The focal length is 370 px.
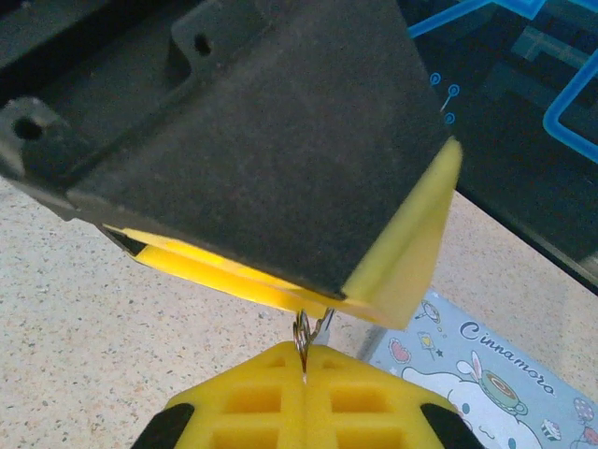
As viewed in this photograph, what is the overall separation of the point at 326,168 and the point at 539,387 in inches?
12.63

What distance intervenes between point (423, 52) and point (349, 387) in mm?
640

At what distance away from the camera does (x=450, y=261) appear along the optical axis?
0.479 meters

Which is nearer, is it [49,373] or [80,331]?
[49,373]

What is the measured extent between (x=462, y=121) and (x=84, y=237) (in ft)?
1.818

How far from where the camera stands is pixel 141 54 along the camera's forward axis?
0.182ft

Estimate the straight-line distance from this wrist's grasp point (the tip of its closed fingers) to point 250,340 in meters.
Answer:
0.246

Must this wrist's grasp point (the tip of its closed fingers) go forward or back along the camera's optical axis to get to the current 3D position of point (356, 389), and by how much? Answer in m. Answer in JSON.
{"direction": "back", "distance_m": 0.021}

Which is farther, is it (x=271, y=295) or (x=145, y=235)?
(x=271, y=295)

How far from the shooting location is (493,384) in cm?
27.3

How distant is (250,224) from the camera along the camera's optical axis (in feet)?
0.159

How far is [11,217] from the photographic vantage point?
34.4cm

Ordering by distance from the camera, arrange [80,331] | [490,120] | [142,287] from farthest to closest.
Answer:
[490,120], [142,287], [80,331]

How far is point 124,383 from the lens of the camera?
273 millimetres

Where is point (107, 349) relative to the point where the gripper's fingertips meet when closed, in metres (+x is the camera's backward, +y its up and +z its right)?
(-0.194, -0.061, -0.154)

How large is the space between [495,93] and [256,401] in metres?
0.601

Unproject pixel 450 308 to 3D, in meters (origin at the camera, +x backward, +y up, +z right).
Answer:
(-0.313, -0.069, 0.129)

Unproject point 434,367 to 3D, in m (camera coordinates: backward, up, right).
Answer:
(-0.269, -0.103, 0.100)

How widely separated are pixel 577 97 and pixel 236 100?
58.4 centimetres

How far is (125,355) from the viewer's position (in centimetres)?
28.7

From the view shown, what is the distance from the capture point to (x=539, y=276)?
509 millimetres

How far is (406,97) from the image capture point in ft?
0.198

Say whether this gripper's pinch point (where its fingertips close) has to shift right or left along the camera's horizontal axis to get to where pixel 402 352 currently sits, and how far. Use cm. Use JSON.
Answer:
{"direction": "right", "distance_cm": 7.4}

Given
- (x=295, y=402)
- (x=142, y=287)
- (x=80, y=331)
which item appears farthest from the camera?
(x=142, y=287)

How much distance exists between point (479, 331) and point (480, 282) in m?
0.182

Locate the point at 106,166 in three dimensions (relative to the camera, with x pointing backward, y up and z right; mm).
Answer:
(-43, 7, -23)
